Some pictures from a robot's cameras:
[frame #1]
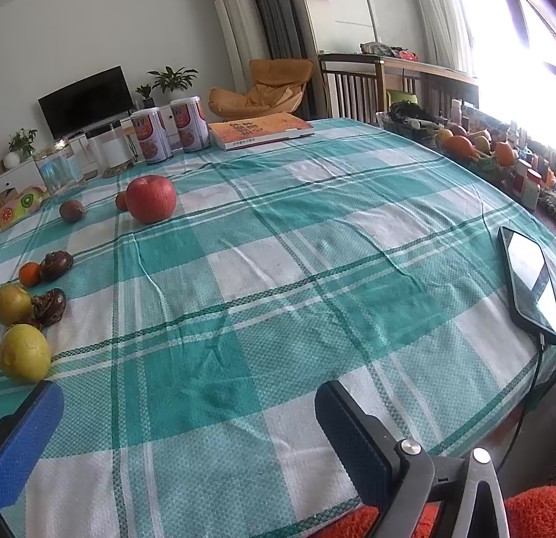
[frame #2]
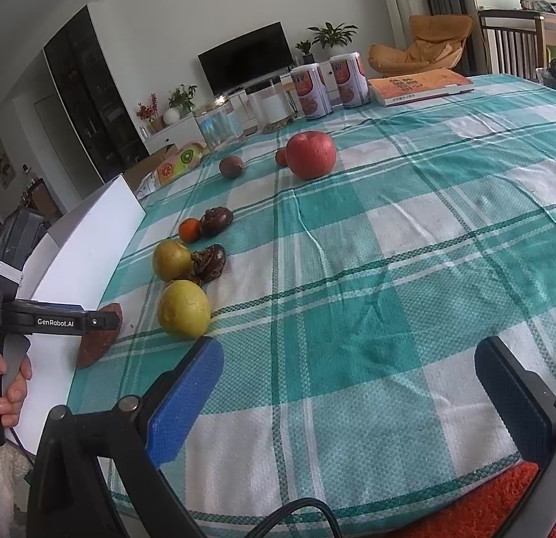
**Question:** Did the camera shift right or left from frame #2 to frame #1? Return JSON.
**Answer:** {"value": "right"}

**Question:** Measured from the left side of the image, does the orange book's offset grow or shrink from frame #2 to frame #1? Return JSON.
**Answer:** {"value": "shrink"}

